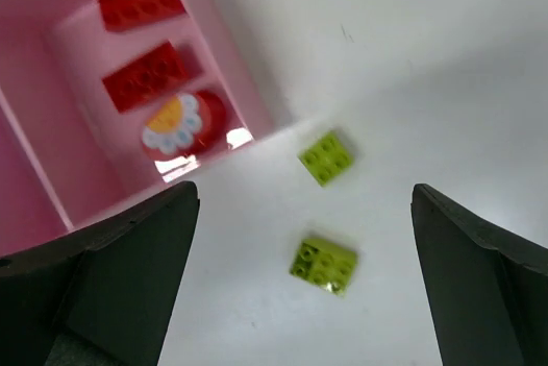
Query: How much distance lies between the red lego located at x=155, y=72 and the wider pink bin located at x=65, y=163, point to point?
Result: Roughly 0.094 metres in a straight line.
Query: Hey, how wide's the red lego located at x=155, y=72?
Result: I'd say 0.033 metres.
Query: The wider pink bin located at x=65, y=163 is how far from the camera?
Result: It's about 0.299 metres away.
